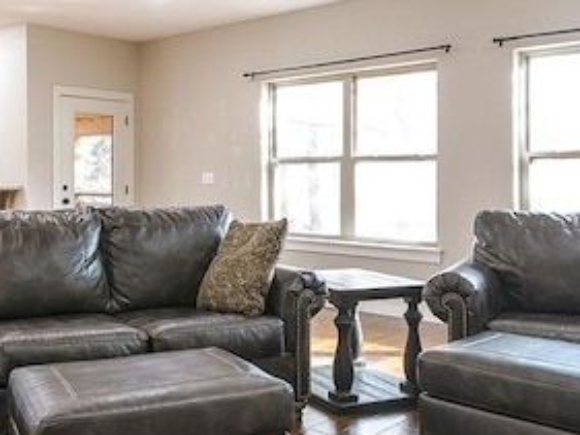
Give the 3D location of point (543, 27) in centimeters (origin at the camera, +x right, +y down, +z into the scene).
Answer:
(171, -131, 504)

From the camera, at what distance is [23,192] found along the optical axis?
6546 mm

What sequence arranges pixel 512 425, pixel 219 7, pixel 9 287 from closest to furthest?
pixel 512 425 < pixel 9 287 < pixel 219 7

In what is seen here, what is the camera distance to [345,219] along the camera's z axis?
6.26 metres

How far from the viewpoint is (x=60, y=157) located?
677 cm

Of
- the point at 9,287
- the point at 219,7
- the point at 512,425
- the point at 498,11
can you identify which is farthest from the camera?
the point at 219,7

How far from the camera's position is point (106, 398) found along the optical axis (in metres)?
2.03

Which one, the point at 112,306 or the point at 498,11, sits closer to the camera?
the point at 112,306

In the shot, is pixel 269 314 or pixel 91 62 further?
pixel 91 62

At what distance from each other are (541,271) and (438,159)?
2.09 metres

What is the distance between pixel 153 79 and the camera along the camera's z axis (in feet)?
24.5

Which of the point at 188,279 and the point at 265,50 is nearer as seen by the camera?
the point at 188,279

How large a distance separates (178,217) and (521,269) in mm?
1715

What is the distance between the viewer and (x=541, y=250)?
12.0 feet

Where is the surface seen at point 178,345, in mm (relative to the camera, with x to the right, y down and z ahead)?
(-483, 543, 3011)

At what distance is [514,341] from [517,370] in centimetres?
33

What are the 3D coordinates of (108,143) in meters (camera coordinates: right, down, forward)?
(-1.95, -0.79, 7.33)

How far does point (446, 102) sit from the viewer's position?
216 inches

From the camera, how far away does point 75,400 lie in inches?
78.8

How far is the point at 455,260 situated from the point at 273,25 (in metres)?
2.69

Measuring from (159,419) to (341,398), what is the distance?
1.65m

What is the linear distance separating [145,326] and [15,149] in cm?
429

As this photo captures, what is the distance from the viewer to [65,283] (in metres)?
3.23
